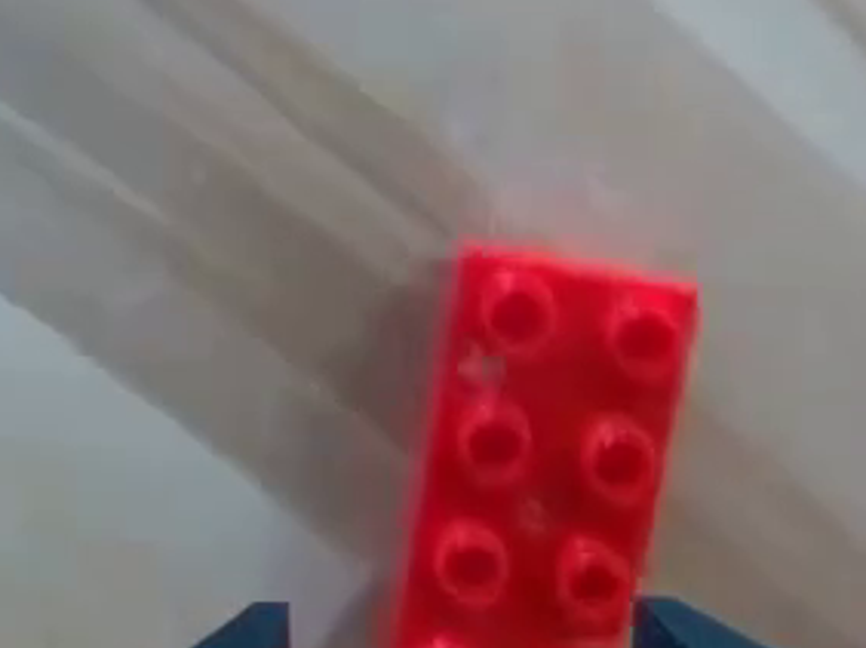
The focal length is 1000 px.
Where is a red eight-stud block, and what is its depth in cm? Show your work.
Position in the image: (542, 489)
Opposite edges: (417, 474), (651, 523)
Size in the image = √((651 − 417)² + (523 − 474)²) = 239 px
Real size ≈ 3.2 cm
Distance = focal length × real size ÷ size in the image = 1000 × 3.2 ÷ 239 = 13.4 cm
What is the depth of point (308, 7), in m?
0.139
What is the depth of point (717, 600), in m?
0.158
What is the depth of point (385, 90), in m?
0.141
